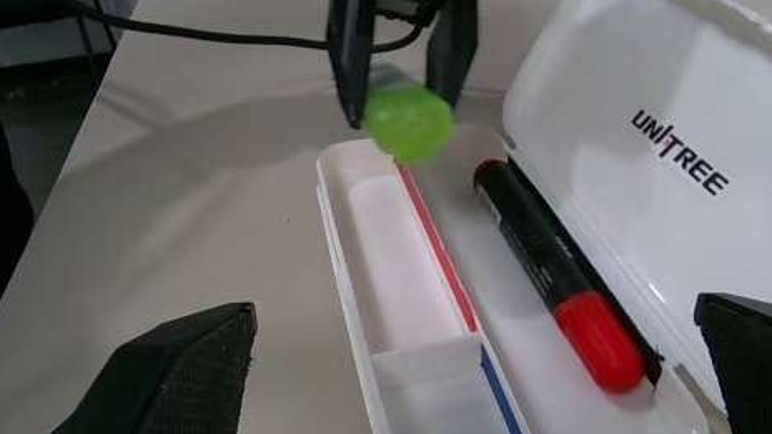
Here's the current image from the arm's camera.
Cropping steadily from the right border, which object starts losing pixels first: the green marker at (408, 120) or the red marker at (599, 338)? the red marker
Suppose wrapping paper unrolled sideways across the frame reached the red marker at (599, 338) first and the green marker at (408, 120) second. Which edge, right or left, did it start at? right
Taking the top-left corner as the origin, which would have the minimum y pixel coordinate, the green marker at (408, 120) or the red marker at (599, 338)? the green marker
